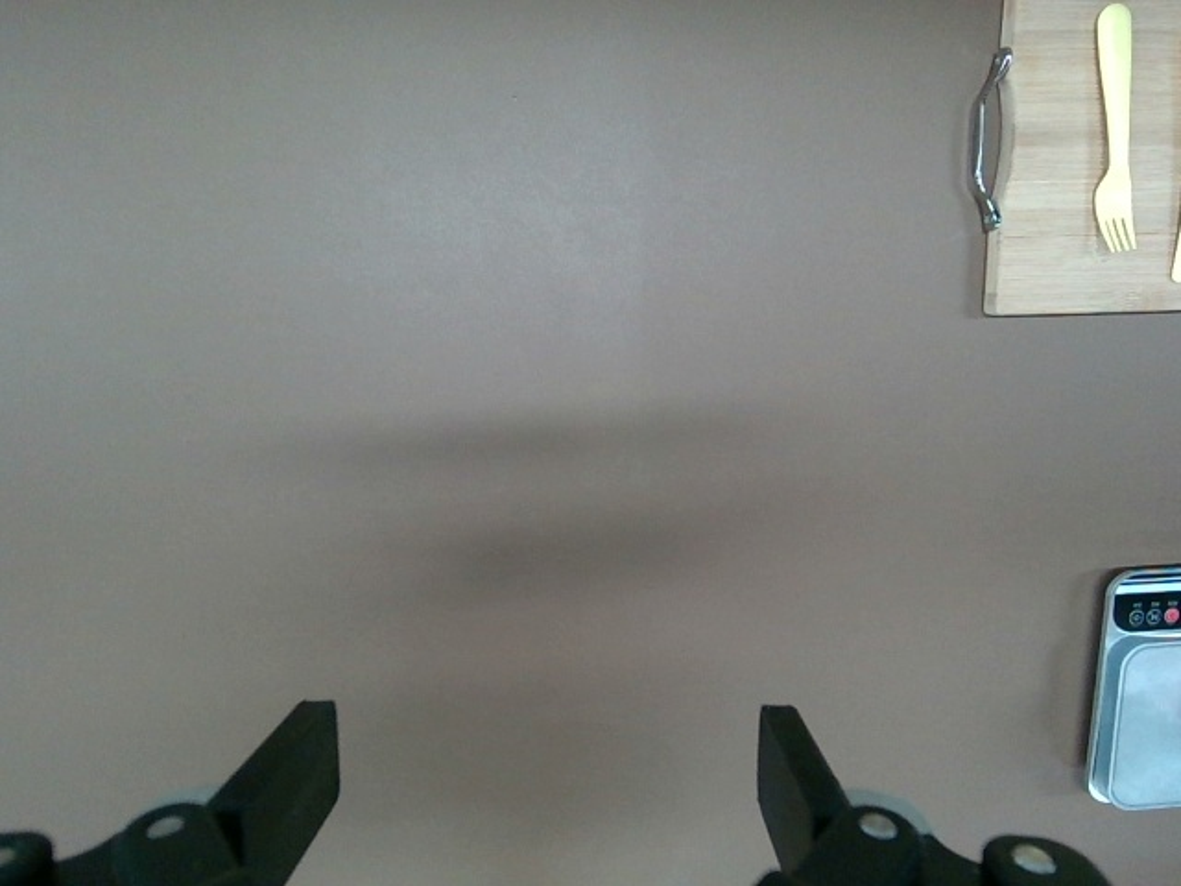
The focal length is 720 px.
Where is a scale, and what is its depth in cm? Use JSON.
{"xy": [1133, 755], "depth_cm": 56.4}
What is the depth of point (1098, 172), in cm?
49.5
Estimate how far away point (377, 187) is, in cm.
47.2
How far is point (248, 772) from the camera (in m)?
0.119
